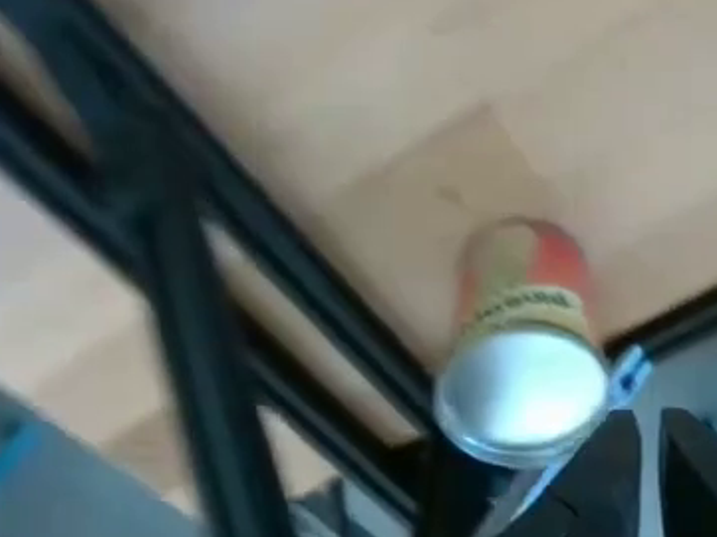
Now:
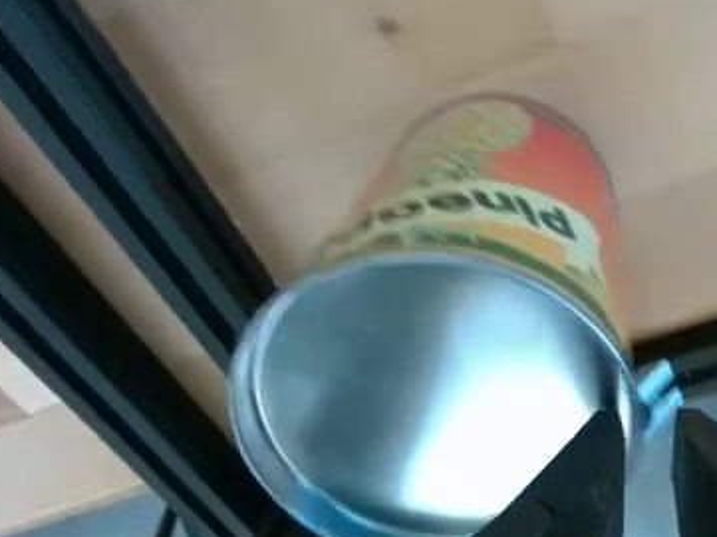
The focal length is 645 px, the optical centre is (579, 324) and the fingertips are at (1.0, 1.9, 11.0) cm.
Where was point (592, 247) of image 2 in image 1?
[579, 308]
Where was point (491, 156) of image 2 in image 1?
[523, 268]
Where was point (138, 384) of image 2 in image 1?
[338, 416]
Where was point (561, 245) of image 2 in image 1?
[565, 313]
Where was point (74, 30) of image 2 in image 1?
[287, 226]
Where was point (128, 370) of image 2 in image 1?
[332, 409]
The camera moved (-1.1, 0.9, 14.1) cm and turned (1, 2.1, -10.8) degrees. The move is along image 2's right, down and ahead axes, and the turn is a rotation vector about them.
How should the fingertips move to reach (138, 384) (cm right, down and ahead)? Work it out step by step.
Same point in image 1: (338, 416)
Lens distortion: small
With the camera's turn undone = (338, 416) rotated by (-1, -2.1, 10.8) degrees = (296, 379)
Shift in x = 296 − 138 = 158 px
Pixels from centre = 296 − 579 = -283 px
Depth = (focal length × move right − pixels from centre × move ahead) ÷ shift = (645 × (-1.1) − (-283) × 14.1) ÷ 158 = (-709.5 − (-3990.3)) ÷ 158 = 3280.8 ÷ 158 = 20.8 cm
Right of the camera ≈ -14.4 cm
Down from the camera ≈ 2.0 cm
Offset = (right, down, depth) − fingertips = (-14.4, 2.0, 20.8) − (1.0, 1.9, 11.0) = (-15.4, 0.1, 9.8) cm
Between the fingers? no
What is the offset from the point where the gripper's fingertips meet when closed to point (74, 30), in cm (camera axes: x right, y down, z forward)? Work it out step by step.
Same point in image 1: (287, 226)
Lens distortion: small
With the camera's turn undone = (287, 226) rotated by (-1, -2.1, 10.8) degrees = (282, 180)
Shift in x = 282 − 74 = 208 px
Pixels from centre = 282 − 579 = -297 px
Depth = (focal length × move right − pixels from centre × move ahead) ÷ shift = (645 × (-1.1) − (-297) × 14.1) ÷ 208 = (-709.5 − (-4187.7)) ÷ 208 = 3478.2 ÷ 208 = 16.7 cm
Right of the camera ≈ -13.3 cm
Down from the camera ≈ -7.7 cm
Offset = (right, down, depth) − fingertips = (-13.3, -7.7, 16.7) − (1.0, 1.9, 11.0) = (-14.3, -9.6, 5.7) cm
Between the fingers? no
